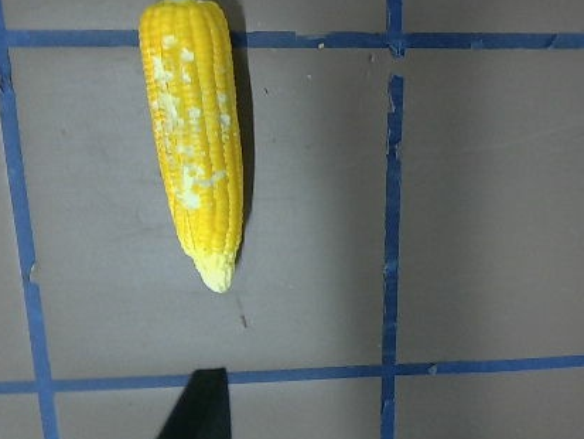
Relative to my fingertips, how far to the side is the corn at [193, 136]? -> 116 mm to the left or so.
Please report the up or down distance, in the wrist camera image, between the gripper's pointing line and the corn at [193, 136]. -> Offset is 38 mm up.
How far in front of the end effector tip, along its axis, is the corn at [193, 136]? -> That'd be 217 mm.
